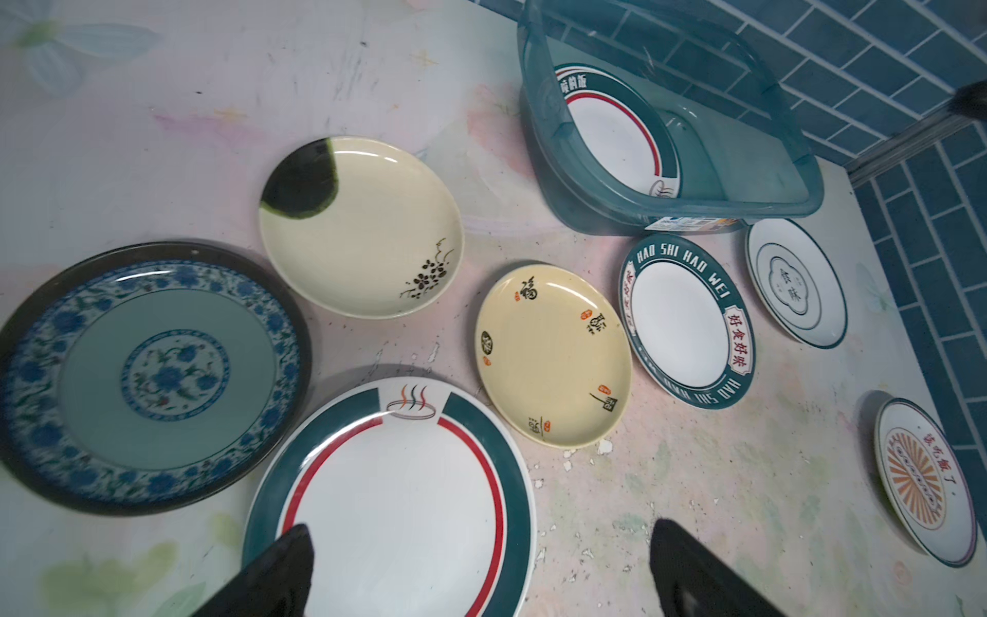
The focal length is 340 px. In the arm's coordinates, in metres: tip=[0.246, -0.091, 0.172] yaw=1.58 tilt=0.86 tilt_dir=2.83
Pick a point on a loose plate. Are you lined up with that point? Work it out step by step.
Loose plate: pixel (401, 492)
Where the gripper would land if lowered straight down: (401, 487)
Gap right in the image: about 0.000 m
Gap up in the image: about -0.003 m
Image right, in the arm's axes = (cos(yaw), sin(yaw)) = (cos(1.58), sin(1.58)) = (-0.009, 1.000)
Image up, in the arm's axes = (-sin(yaw), cos(yaw)) = (-1.000, -0.009)
Move = gap right * image right + gap up * image up = 0.000 * (-0.009, 1.000) + (-0.003) * (-1.000, -0.009) = (0.003, 0.000) m
Target = tip + move = (0.246, -0.091) + (0.003, 0.000) = (0.249, -0.091) m
Distance to move = sqrt(0.003^2 + 0.000^2) = 0.003 m
Lined up (within 0.02 m)? 0.003 < 0.02, so yes
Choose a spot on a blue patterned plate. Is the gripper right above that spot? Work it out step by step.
Blue patterned plate: pixel (154, 373)
Where the gripper would land if lowered straight down: (401, 487)
Gap right in the image: about -0.152 m
Gap up in the image: about 0.064 m
Image right, in the arm's axes = (cos(yaw), sin(yaw)) = (cos(1.58), sin(1.58)) = (-0.009, 1.000)
Image up, in the arm's axes = (-sin(yaw), cos(yaw)) = (-1.000, -0.009)
Move = gap right * image right + gap up * image up = -0.152 * (-0.009, 1.000) + 0.064 * (-1.000, -0.009) = (-0.063, -0.153) m
Target = tip + move = (0.246, -0.091) + (-0.063, -0.153) = (0.183, -0.244) m
Distance to move = sqrt((-0.063)^2 + (-0.153)^2) = 0.165 m
Lined up (within 0.02 m)? 0.165 >= 0.02, so no
